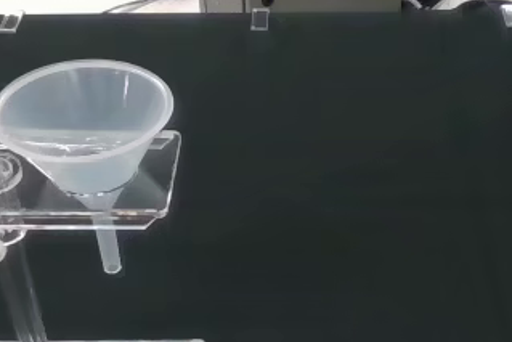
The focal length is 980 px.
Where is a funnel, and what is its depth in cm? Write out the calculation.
Pixel: (84, 119)
Edges: (56, 183), (169, 91)
Span in pixels = √((169 - 56)² + (183 - 91)²) = 146 px
Real span ≈ 7.3 cm
Distance from the camera = focal length · real span / span in pixels = 980 · 7.3 / 146 = 49.0 cm
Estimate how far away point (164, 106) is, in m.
0.497
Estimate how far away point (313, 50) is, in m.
0.994
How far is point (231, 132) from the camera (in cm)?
88.0
